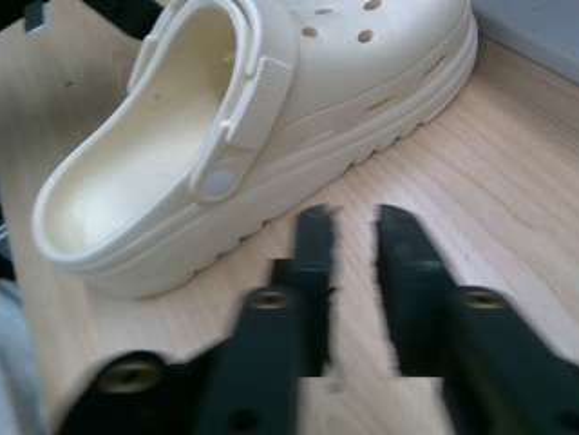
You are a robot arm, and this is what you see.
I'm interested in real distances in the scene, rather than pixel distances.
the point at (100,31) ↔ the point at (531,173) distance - 376 mm.
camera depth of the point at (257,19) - 149 mm.
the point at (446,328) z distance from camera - 71 mm.
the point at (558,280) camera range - 165 mm.
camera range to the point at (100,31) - 371 mm.
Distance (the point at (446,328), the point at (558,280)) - 131 mm.
